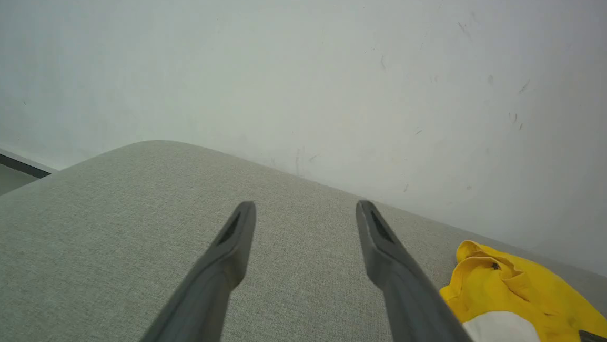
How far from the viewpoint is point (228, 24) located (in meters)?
0.55

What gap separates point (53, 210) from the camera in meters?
0.29

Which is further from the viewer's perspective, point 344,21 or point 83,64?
point 83,64

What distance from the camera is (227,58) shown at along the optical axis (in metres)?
0.58

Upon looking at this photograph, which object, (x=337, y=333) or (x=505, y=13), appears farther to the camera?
(x=505, y=13)

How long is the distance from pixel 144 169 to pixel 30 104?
69.1cm

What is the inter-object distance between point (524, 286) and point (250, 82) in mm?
568

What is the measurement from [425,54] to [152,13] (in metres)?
0.58

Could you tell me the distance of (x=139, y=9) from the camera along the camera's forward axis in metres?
0.58

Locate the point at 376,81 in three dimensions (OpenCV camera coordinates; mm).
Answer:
(147, -180, 524)

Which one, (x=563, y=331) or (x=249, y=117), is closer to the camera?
(x=563, y=331)

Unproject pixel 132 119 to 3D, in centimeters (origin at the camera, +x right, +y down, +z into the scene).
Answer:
(-44.4, -13.4, 69.7)

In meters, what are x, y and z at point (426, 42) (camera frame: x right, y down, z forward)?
(0.230, -0.240, 0.476)

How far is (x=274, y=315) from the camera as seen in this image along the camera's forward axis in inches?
8.77

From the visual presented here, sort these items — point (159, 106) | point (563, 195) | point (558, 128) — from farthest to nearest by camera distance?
point (159, 106) > point (563, 195) > point (558, 128)

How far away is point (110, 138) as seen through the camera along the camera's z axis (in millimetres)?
742

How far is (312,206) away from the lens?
392 mm

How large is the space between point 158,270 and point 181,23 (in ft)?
1.77

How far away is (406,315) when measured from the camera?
6.2cm

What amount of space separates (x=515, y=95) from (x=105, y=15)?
0.89m

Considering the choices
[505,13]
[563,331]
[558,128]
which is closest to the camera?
[563,331]

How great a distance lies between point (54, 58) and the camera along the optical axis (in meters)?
0.68

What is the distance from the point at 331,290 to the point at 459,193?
45.8 centimetres
